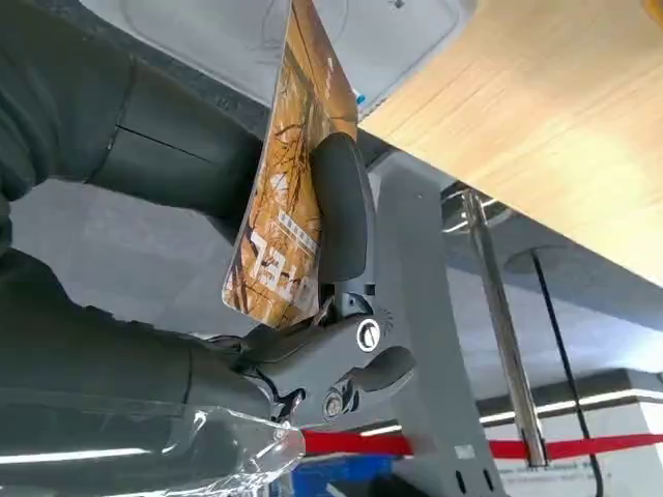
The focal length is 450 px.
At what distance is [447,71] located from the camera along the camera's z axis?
21.3 cm

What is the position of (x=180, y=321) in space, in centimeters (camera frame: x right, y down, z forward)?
(-88.8, 43.1, 261.3)

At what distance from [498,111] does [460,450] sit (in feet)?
3.341

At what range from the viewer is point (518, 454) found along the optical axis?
1278mm

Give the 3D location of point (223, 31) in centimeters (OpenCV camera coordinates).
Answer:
(-3.8, -7.6, 15.6)

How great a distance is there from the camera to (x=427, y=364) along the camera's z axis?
1.161 m

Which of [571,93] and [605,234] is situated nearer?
[571,93]

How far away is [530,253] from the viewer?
2076 millimetres

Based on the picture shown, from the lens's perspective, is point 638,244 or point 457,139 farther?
point 638,244

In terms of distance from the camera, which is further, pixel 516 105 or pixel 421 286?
pixel 421 286

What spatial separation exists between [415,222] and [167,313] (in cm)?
163.8

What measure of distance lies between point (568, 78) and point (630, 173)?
0.373ft

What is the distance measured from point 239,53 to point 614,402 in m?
5.011

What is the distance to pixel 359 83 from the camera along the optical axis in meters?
0.179

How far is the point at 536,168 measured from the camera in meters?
0.283

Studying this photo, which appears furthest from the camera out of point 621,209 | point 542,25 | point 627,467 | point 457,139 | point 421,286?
point 627,467

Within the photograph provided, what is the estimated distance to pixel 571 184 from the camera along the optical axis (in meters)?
0.302

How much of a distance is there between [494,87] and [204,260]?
1.894 m

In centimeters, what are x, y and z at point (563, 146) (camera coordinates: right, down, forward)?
(13.7, -6.1, 26.8)

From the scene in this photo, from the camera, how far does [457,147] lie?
0.263m

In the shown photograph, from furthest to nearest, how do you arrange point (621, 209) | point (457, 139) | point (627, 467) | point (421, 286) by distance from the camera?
point (627, 467)
point (421, 286)
point (621, 209)
point (457, 139)

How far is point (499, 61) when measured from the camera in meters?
0.210
